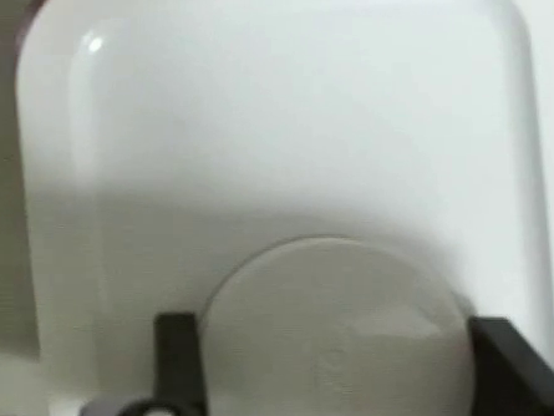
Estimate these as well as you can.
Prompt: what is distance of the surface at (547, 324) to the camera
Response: 0.178 metres from the camera.

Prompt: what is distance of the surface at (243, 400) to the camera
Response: 0.163 metres from the camera.

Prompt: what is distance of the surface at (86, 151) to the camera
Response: 0.170 metres from the camera.

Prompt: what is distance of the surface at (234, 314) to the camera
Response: 0.164 metres from the camera.

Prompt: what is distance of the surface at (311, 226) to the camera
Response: 0.176 metres from the camera.

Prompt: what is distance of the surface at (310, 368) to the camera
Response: 0.164 metres from the camera.

